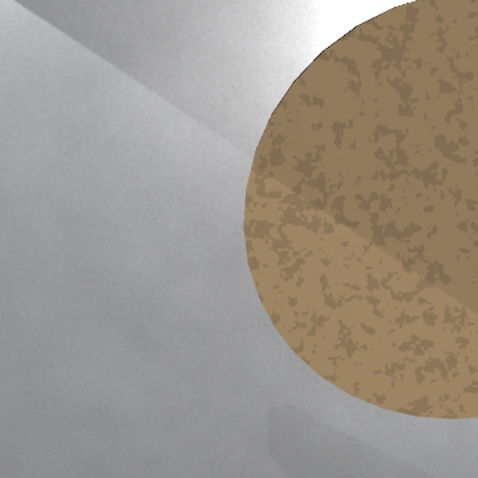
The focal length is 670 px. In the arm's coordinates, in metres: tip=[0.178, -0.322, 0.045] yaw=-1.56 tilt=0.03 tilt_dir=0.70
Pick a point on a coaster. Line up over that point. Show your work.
Coaster: at (470, 205)
Spot straight below the gripper: (256, 313)
Offset right in the picture ≈ 0.045 m
Offset up in the picture ≈ 0.028 m
Picture right, in the arm's axes = (cos(yaw), sin(yaw)) = (cos(-1.56), sin(-1.56)) = (0.011, -1.000)
Picture up, in the arm's axes = (-sin(yaw), cos(yaw)) = (1.000, 0.011)
Move = offset right × picture right + offset up × picture up = 0.045 × (0.011, -1.000) + 0.028 × (1.000, 0.011) = (0.028, -0.045) m
Goal = tip + move = (0.178, -0.322) + (0.028, -0.045) = (0.206, -0.367) m
Distance to move = √(0.028² + (-0.045)²) = 0.053 m
Lined up before moving (within 0.02 m)? 0.053 ≥ 0.02, so no
